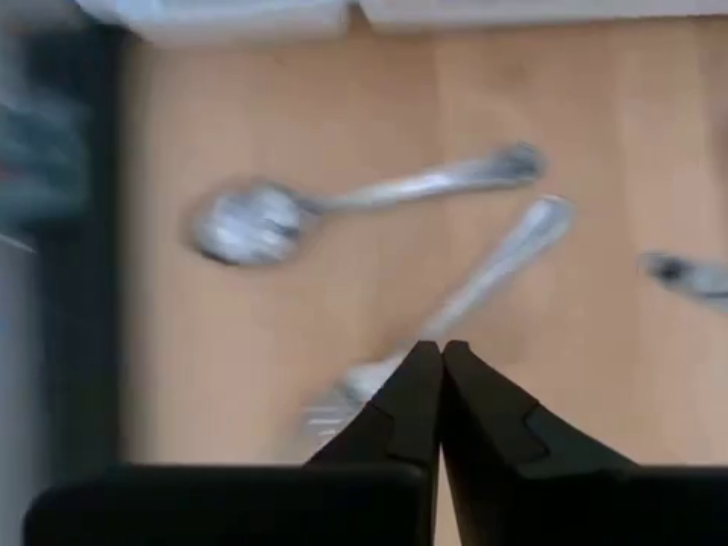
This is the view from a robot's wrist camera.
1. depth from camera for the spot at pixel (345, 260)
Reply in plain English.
The spot at pixel (345, 260) sits about 24.8 centimetres away.
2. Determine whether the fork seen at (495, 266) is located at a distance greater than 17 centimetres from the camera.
yes
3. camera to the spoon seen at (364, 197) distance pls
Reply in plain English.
25.0 centimetres.
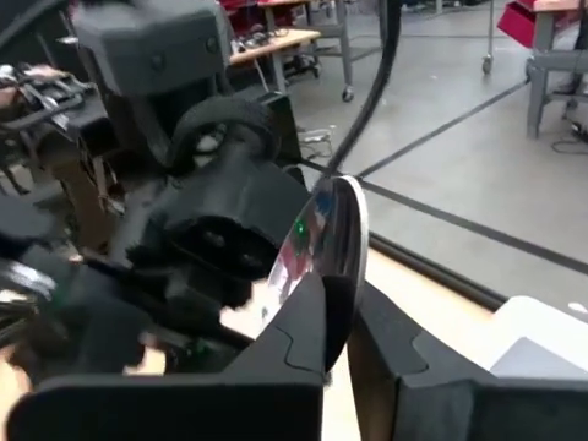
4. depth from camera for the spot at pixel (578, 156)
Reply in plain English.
The spot at pixel (578, 156) sits about 243.0 centimetres away.
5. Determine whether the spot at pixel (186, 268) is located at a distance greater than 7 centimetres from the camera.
yes
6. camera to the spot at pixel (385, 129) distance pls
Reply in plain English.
325.6 centimetres.
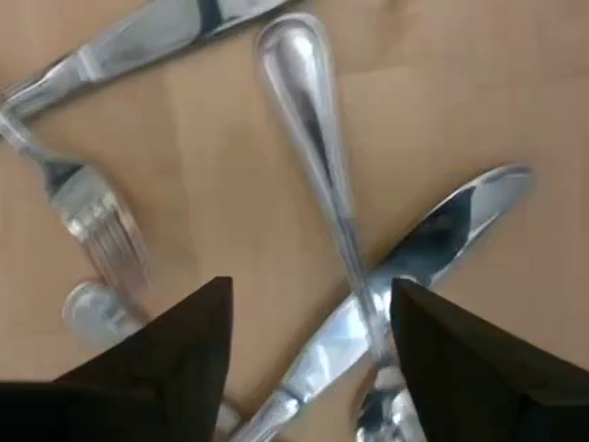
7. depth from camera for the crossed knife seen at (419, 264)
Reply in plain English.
The crossed knife seen at (419, 264) sits about 14.1 centimetres away.
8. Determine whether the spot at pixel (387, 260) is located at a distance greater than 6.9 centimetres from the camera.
yes
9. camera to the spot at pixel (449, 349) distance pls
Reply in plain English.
8.0 centimetres.
